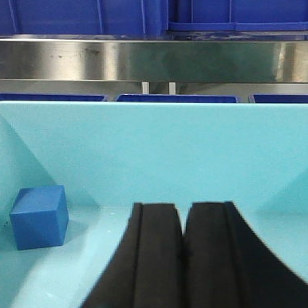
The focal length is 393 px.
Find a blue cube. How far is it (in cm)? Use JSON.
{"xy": [38, 217], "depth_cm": 30.2}
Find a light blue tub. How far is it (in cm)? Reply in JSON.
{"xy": [167, 135], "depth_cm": 33.1}
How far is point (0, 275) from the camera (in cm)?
28.9
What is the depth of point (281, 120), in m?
0.318
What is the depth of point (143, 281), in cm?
7.5
